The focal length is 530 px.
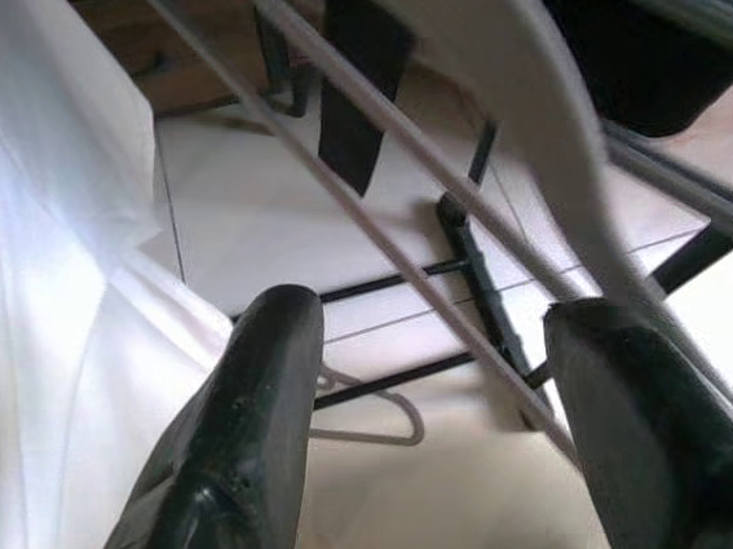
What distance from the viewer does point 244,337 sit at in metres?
0.077

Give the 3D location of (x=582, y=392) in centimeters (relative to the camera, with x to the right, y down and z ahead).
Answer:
(3.6, 2.0, 8.7)

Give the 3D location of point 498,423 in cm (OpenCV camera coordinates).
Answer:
(19.8, 22.3, 78.8)

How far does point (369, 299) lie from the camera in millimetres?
859

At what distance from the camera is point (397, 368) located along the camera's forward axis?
81.5cm

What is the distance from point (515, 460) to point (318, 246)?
0.455m

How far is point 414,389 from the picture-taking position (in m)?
0.807

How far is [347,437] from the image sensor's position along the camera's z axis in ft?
2.565

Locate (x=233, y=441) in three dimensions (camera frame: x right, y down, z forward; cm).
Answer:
(-1.5, 1.9, 6.0)

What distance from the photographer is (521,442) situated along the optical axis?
0.778m

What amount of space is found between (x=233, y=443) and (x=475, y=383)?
2.575 feet

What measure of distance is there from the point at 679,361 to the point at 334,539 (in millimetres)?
762

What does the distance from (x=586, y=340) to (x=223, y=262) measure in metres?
0.836

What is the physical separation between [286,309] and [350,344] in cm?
75.2

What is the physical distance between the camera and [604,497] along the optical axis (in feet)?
0.262

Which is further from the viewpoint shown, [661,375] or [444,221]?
[444,221]

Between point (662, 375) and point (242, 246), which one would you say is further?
point (242, 246)

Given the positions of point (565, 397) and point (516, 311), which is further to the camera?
point (516, 311)

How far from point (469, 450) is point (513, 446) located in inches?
2.60

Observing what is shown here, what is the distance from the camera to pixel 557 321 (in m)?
0.096

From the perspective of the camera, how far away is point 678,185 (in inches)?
7.18

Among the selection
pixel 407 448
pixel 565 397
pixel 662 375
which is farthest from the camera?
pixel 407 448

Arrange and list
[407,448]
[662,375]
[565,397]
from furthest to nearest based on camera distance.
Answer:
[407,448] > [565,397] > [662,375]
